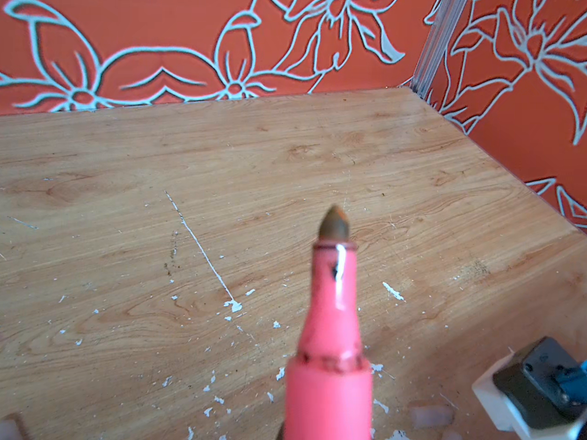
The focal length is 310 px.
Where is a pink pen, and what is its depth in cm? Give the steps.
Location: (344, 410)
Edge pixels: (286, 374), (372, 376)
Span in the image = sqrt((372 - 286)**2 + (376 - 374)**2) = 86 px
Real span ~ 1.4 cm
Depth = focal length * real span / span in the image = 310 * 1.4 / 86 = 5.0 cm
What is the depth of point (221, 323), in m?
0.292
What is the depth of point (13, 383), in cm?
23.3
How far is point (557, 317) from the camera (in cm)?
37.7
